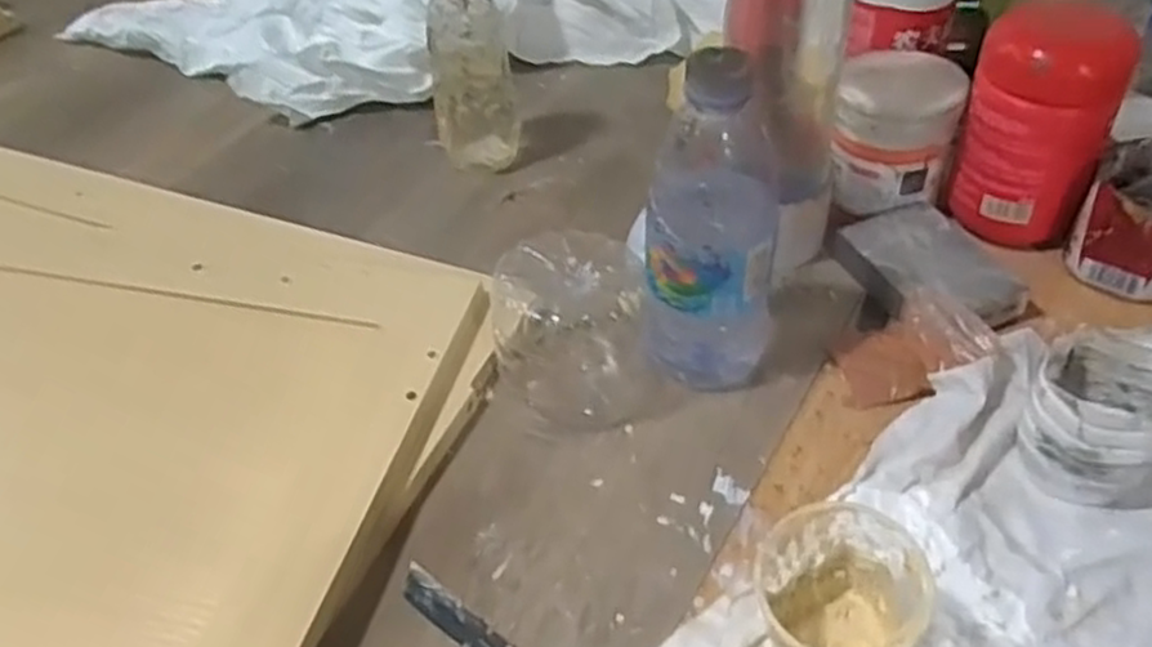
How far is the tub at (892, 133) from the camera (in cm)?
60.0
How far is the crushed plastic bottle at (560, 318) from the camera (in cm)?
51.1
